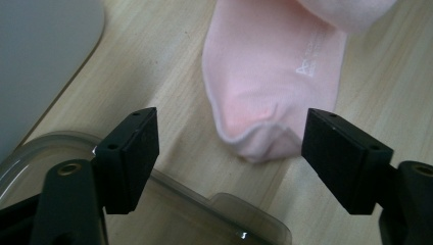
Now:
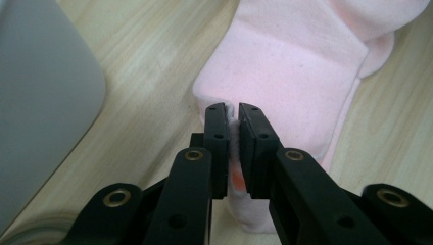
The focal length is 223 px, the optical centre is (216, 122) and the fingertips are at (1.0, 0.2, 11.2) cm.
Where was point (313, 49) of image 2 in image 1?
out of view
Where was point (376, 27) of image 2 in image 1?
out of view
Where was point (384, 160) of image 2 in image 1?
[383, 72]
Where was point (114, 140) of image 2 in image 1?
[115, 64]
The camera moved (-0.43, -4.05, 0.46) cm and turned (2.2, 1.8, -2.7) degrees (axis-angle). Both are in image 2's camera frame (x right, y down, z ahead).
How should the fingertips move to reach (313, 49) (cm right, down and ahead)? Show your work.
Same point in image 1: out of view, so can't triangulate
Depth: about 13.3 cm
Right of the camera = (x - centre x) * depth / focal length = (313 - 216) * 13.3 / 223 = 5.8 cm
Down from the camera = (y - centre y) * depth / focal length = (49 - 122) * 13.3 / 223 = -4.4 cm
From the fingertips = (right, down, depth) - fingertips = (5.8, -4.4, 13.3) - (1.0, 0.2, 11.2) = (4.8, -4.6, 2.1) cm
Between the fingers? no
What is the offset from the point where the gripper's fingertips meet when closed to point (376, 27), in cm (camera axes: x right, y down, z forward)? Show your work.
Same point in image 1: out of view, so can't triangulate
Depth: about 13.0 cm
Right of the camera: about 9.5 cm
Down from the camera: about -5.7 cm
From the fingertips = (right, down, depth) - fingertips = (9.5, -5.7, 13.0) - (1.0, 0.2, 11.2) = (8.5, -5.9, 1.8) cm
Between the fingers? no
